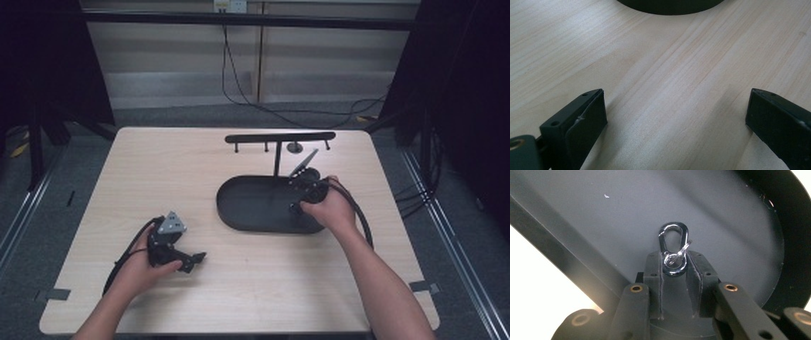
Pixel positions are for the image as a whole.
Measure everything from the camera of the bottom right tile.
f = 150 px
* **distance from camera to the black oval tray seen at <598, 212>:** 13.0 cm
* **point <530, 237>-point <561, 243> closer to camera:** point <530, 237>
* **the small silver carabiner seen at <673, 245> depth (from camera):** 11.4 cm
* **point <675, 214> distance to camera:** 13.1 cm
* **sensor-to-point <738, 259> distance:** 13.3 cm
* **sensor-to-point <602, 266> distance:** 13.2 cm
